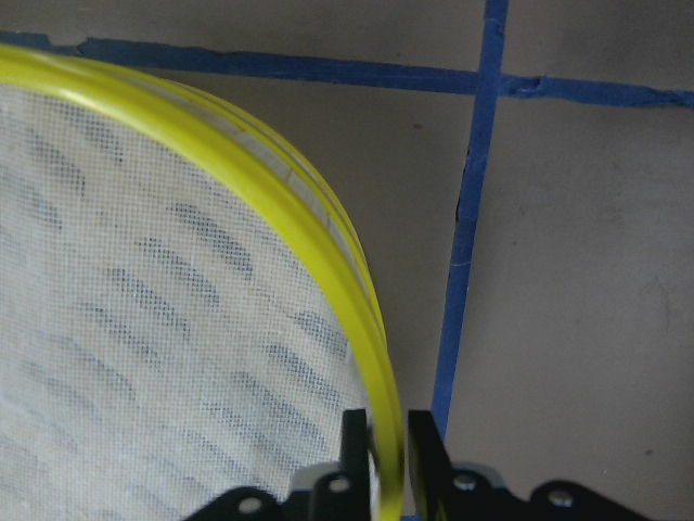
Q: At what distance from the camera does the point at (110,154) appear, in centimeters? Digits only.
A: 13.9
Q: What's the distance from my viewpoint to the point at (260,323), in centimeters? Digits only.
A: 15.4
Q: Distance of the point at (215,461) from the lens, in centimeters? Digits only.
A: 16.7
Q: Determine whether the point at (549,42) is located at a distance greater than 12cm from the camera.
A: yes
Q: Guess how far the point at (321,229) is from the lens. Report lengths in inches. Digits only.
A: 4.8
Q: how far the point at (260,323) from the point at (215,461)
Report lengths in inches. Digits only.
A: 2.0
